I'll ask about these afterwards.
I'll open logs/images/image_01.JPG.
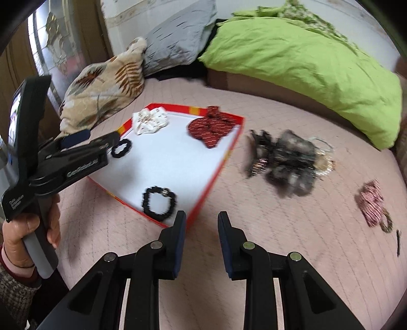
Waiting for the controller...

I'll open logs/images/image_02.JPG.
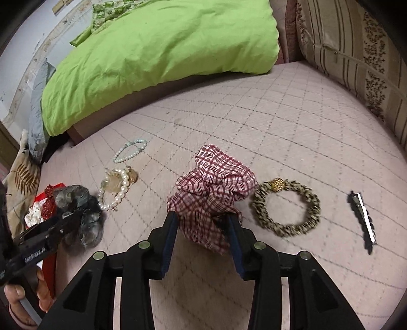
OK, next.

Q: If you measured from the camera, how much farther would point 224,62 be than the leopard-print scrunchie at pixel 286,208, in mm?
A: 124
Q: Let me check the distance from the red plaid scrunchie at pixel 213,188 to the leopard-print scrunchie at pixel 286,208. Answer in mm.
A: 70
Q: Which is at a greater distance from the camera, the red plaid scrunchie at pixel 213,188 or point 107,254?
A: point 107,254
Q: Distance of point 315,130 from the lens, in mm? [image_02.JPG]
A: 153
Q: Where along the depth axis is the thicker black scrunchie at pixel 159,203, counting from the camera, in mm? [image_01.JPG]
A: 223
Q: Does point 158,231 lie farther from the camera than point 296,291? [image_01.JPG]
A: Yes
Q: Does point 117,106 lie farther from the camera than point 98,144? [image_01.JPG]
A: Yes
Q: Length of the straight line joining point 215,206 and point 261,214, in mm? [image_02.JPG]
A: 43
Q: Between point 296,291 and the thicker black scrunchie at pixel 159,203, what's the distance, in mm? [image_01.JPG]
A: 207
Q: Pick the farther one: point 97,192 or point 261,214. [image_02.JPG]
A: point 97,192
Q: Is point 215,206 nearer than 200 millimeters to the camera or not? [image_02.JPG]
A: Yes
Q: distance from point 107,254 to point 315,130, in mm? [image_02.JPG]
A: 310
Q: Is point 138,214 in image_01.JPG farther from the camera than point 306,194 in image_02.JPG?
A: Yes
